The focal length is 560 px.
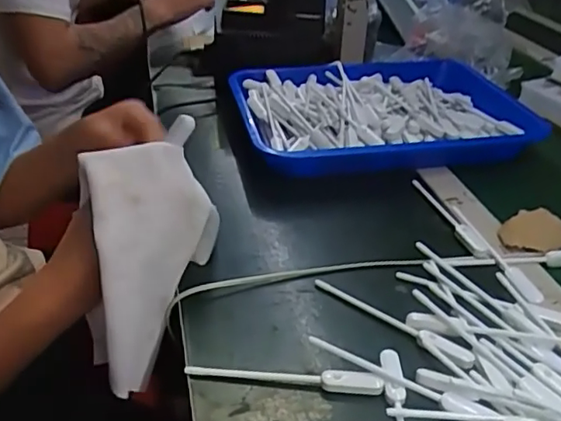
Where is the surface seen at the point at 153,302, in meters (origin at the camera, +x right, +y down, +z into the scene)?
(-0.104, 0.075, 0.459)

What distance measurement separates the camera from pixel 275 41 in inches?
34.02

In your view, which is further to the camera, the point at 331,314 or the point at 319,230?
the point at 319,230

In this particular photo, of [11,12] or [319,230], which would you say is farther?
[11,12]

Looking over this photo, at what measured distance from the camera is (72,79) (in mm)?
1032

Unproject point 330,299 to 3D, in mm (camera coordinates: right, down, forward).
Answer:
(43, 77, 489)

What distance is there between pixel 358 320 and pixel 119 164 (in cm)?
23.0

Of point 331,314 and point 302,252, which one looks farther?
point 302,252

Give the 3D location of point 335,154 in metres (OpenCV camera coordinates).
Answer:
(0.060, -0.062, 0.622)

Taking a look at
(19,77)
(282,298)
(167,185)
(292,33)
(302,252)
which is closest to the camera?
(167,185)

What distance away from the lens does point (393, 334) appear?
17.71 inches

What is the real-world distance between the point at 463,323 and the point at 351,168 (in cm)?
25.3

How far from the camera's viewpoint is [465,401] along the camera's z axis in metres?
0.389

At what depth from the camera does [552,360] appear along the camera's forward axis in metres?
0.424

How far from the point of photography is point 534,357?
1.403 feet

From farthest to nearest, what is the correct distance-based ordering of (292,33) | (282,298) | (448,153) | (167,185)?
(292,33)
(448,153)
(282,298)
(167,185)

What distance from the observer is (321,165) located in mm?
636

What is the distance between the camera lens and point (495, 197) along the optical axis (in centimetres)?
81.1

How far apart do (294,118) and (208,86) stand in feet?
0.838

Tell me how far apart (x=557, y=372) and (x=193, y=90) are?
636 mm

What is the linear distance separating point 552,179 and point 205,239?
532mm

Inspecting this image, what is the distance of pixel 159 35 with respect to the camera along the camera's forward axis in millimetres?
1068

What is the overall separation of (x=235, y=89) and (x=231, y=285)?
1.142 ft
